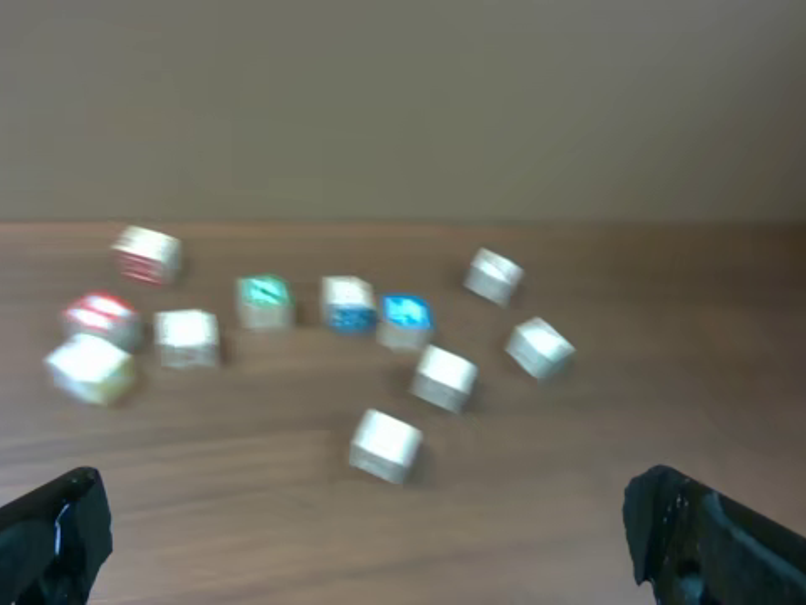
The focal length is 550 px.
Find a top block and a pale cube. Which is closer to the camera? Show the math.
Top block: pixel (146, 249), depth ≈ 43.4 cm
Pale cube: pixel (385, 444), depth ≈ 34.7 cm
Compare the depths: 34.7 < 43.4
Answer: pale cube
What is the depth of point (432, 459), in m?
0.38
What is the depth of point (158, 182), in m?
0.48
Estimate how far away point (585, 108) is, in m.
0.51
